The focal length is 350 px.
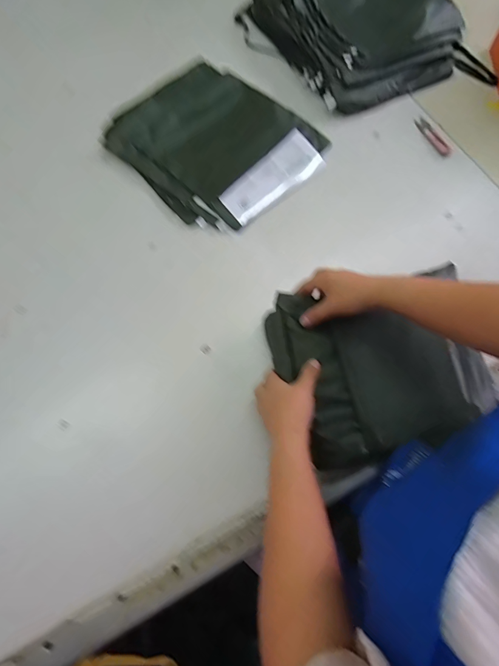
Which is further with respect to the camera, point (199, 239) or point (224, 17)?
point (224, 17)

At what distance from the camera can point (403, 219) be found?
0.657 meters

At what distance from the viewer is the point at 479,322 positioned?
0.366 m

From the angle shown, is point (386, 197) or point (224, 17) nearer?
point (386, 197)

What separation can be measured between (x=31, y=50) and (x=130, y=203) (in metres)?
0.585

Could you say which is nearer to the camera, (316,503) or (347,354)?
(316,503)

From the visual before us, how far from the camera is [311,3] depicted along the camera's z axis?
757 millimetres

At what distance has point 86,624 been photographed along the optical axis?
1.510 feet

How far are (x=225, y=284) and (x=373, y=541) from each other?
1.461 ft

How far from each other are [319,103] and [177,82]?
0.305 meters

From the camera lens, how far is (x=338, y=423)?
1.548 feet

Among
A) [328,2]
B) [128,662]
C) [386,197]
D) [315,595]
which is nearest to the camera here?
[315,595]

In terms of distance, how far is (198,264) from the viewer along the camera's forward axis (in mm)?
625

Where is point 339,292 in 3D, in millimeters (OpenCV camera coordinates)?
(116, -52, 454)

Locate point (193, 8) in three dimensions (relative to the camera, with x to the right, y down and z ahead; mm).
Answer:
(-130, -752, 814)

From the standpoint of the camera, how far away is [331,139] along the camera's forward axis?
0.688m

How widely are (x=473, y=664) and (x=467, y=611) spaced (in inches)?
0.75

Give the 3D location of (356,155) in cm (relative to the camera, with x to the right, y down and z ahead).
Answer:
(20.6, -34.2, 68.0)

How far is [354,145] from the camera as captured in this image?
68.8cm

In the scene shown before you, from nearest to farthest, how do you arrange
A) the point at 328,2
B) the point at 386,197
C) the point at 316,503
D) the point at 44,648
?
the point at 316,503 < the point at 44,648 < the point at 386,197 < the point at 328,2

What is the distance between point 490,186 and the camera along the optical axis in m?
0.642

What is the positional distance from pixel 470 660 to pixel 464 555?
4.3 cm

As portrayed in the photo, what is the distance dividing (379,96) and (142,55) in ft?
1.868
